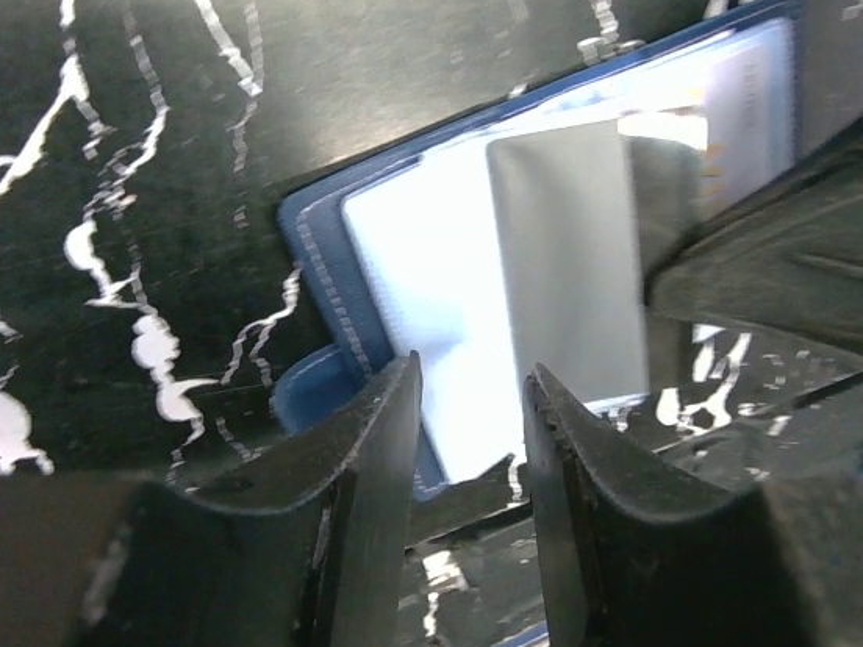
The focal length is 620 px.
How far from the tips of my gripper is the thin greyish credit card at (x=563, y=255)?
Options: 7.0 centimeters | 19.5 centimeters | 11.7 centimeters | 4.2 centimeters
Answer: 4.2 centimeters
